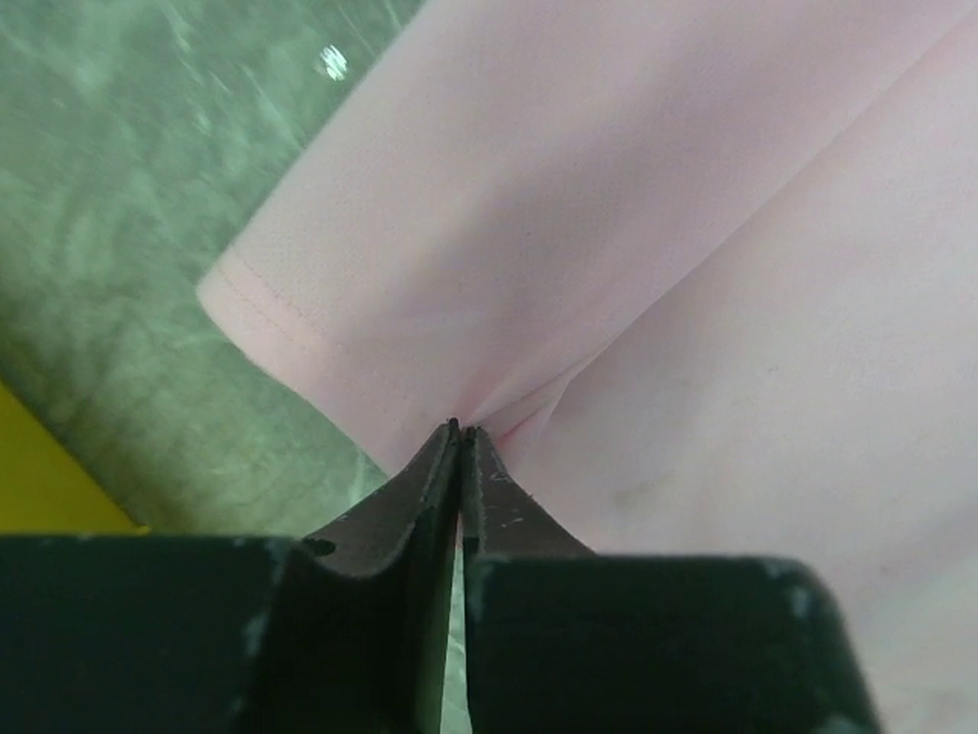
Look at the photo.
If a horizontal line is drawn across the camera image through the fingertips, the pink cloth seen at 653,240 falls above it.
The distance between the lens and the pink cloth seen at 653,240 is 15.4 centimetres.
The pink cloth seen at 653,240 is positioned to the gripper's right.
